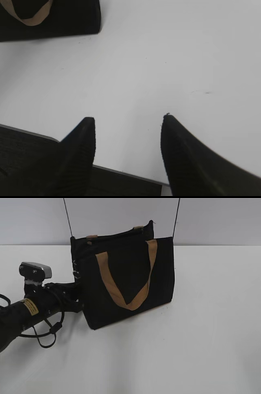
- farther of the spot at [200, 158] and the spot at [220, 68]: The spot at [220, 68]
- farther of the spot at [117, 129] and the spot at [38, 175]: The spot at [117, 129]
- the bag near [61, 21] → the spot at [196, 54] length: 25.6 cm
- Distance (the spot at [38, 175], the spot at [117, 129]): 25.7 cm
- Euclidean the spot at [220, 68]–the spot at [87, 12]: 26.4 cm
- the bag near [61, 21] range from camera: 35.9 cm
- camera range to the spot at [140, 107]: 33.7 cm
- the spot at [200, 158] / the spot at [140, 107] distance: 26.1 cm
